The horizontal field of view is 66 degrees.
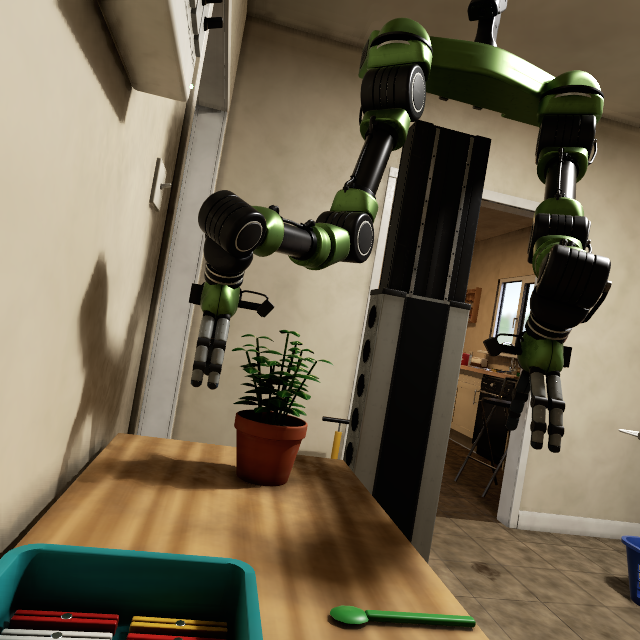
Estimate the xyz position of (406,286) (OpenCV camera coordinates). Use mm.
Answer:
(225, -87, 1282)

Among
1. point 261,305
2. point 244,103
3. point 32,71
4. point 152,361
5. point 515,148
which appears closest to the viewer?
point 32,71

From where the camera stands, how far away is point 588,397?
3.226 m

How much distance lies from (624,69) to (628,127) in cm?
68.6

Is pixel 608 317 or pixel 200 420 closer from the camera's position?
pixel 200 420

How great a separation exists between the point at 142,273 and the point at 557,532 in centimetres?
324.1

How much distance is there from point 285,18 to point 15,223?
2865mm

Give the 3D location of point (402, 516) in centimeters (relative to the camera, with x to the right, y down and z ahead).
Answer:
(21.4, 51.1, 128.1)

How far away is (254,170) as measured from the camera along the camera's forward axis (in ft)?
9.200

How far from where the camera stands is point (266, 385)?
768 mm

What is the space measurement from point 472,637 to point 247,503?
326 mm

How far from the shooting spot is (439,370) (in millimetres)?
1294

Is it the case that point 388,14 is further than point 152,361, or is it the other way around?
point 388,14

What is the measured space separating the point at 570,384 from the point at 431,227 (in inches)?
95.27

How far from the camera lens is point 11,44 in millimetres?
338

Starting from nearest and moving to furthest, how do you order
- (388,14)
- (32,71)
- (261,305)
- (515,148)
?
(32,71), (261,305), (388,14), (515,148)

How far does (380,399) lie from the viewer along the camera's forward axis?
1266mm

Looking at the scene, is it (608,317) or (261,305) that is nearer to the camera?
(261,305)

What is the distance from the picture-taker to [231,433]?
2.794 metres

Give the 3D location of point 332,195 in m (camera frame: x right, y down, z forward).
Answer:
(0.073, -0.730, 2.891)

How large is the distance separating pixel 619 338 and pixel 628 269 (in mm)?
463

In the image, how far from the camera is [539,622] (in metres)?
2.020

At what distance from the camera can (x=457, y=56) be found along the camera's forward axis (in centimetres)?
114.7
